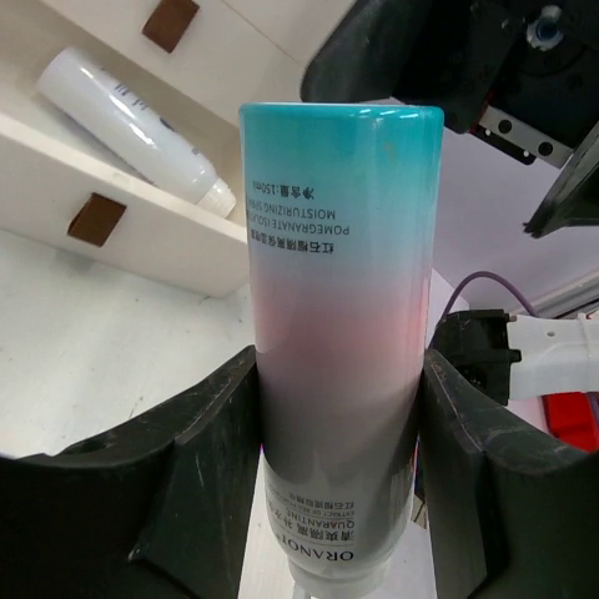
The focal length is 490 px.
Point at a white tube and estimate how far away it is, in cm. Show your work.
Location: (79, 86)
Endpoints: (122, 159), (158, 114)
Size in the image = √((158 - 122)² + (159 - 114)²) = 58 px
Real size ≈ 4.5 cm
Distance = focal length · real size / size in the image = 490 · 4.5 / 58 = 38.0 cm
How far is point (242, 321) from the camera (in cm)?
41.9
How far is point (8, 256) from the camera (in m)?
0.295
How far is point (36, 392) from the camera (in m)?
0.274
